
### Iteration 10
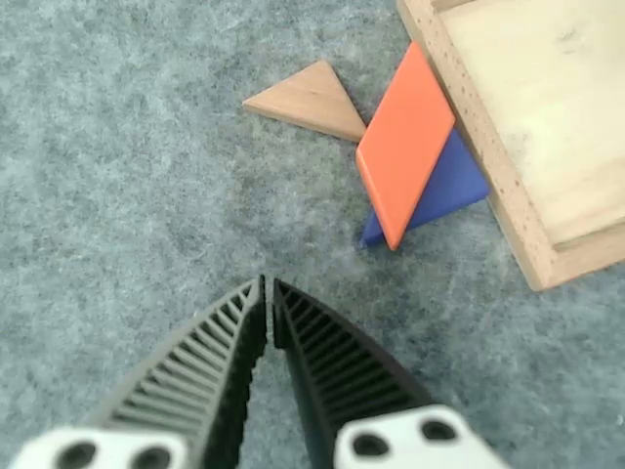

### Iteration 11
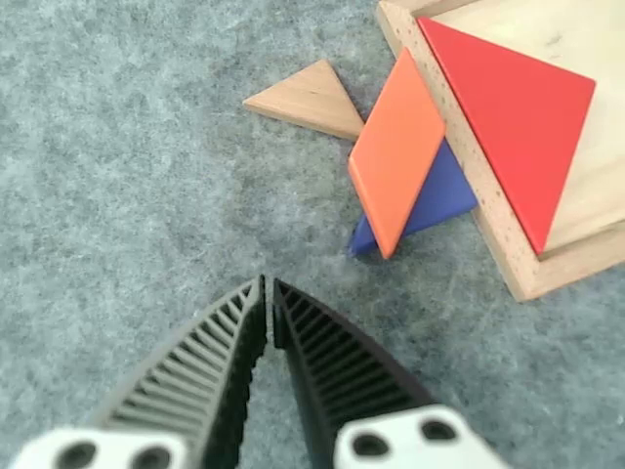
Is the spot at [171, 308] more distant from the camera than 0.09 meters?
yes
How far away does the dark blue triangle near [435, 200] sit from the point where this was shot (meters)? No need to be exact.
approximately 0.13 meters
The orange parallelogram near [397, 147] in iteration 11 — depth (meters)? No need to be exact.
approximately 0.12 meters
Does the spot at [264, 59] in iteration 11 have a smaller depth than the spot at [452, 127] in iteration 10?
no
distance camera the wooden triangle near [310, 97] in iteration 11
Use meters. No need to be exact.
approximately 0.14 meters
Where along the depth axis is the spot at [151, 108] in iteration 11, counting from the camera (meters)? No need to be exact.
approximately 0.15 meters
